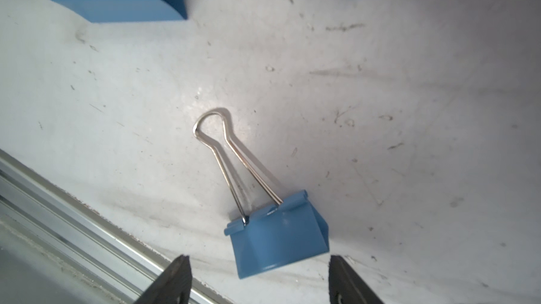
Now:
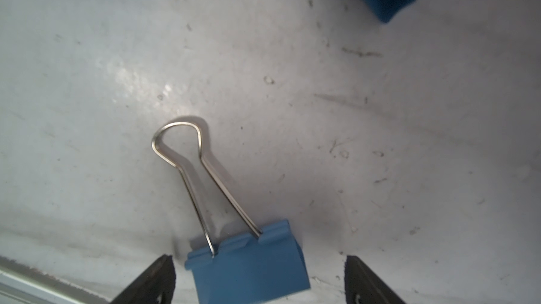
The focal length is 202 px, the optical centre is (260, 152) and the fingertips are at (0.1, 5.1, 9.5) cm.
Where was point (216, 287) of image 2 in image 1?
[248, 250]
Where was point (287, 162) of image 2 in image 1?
[297, 137]
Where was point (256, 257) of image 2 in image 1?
[278, 224]
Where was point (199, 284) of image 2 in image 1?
[235, 248]
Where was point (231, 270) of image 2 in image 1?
[260, 237]
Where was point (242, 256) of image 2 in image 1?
[267, 223]
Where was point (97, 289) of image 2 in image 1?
[169, 255]
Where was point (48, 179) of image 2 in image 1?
[137, 166]
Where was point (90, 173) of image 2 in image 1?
[159, 159]
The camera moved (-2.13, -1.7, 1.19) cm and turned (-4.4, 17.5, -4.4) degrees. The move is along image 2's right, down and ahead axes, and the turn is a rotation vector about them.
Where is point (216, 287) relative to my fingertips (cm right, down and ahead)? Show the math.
Match in image 1: (248, 250)
Lens distortion: small
Without the rotation = (248, 250) rotated by (4.4, -17.5, 4.4) degrees = (177, 234)
Shift in y = 234 − 287 = -53 px
Pixels from centre = 234 − 152 = 82 px
Depth = (focal length × move down − pixels from centre × move ahead) ÷ shift = (202 × (-1.7) − 82 × 1.19) ÷ (-53) = (-343.4 − 97.58) ÷ (-53) = -440.98 ÷ (-53) = 8.3 cm
Right of the camera ≈ -1.8 cm
Down from the camera ≈ 5.2 cm
Offset = (right, down, depth) − fingertips = (-1.8, 5.2, 8.3) − (0.1, 5.1, 9.5) = (-1.9, 0.1, -1.2) cm
Is that point where the fingertips would close? yes
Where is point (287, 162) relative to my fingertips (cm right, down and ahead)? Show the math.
Match in image 1: (297, 137)
Lens distortion: small
Without the rotation = (297, 137) rotated by (4.4, -17.5, 4.4) degrees = (236, 122)
Shift in x = 236 − 287 = -51 px
Pixels from centre = 236 − 260 = -24 px
Depth = (focal length × move right − pixels from centre × move ahead) ÷ shift = (202 × (-2.13) − (-24) × 1.19) ÷ (-51) = (-430.26 − (-28.56)) ÷ (-51) = -401.7 ÷ (-51) = 7.9 cm
Right of the camera = (x − centre x) × depth ÷ focal length = (287 − 260) × 7.9 ÷ 202 = 1.1 cm
Down from the camera = (y − centre y) × depth ÷ focal length = (162 − 152) × 7.9 ÷ 202 = 0.4 cm
Offset = (right, down, depth) − fingertips = (1.1, 0.4, 7.9) − (0.1, 5.1, 9.5) = (1.0, -4.7, -1.6) cm
Is that point where the fingertips would close? no
